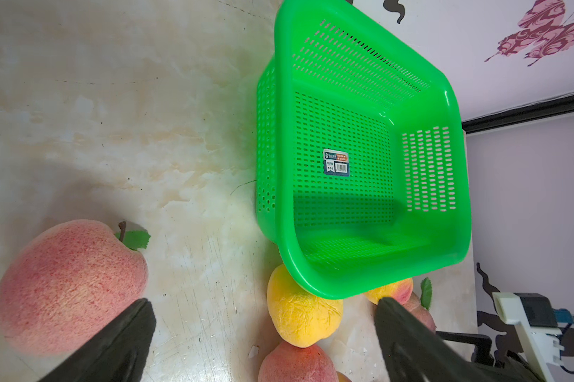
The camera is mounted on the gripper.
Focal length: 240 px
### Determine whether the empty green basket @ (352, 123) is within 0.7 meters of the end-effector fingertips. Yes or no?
Yes

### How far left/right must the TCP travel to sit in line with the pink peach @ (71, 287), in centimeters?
Looks like 10.1 centimeters to the left.

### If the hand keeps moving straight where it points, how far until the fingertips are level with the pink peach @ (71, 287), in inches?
Something like 1.0 inches.

